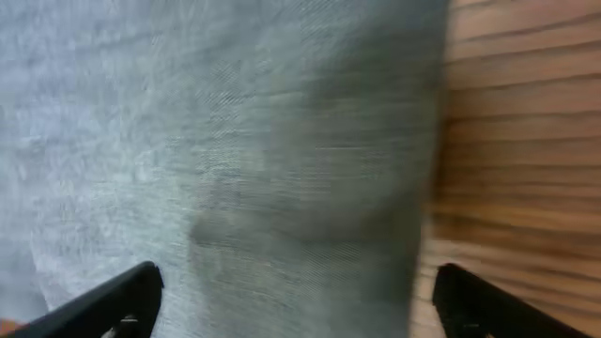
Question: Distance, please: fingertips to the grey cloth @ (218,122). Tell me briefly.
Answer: The gap is 7.2 cm.

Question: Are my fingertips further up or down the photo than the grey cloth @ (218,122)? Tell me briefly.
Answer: The fingertips are further down in the photo.

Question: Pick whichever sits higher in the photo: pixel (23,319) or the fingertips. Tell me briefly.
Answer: In the photo, the fingertips appear higher than pixel (23,319).

